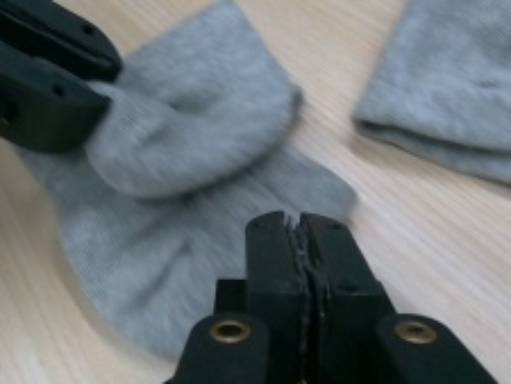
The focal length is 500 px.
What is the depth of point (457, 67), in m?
0.14
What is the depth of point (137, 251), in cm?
11.4
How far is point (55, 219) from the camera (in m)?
0.15
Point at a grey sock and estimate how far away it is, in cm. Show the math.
Position in the image: (151, 251)
Edge pixels: (75, 270), (294, 90)
Size in pixels = √((294 - 75)² + (270 - 90)²) = 283 px
Real size ≈ 7.0 cm
Depth = focal length × real size / size in pixels = 500 × 7.0 / 283 = 12.4 cm
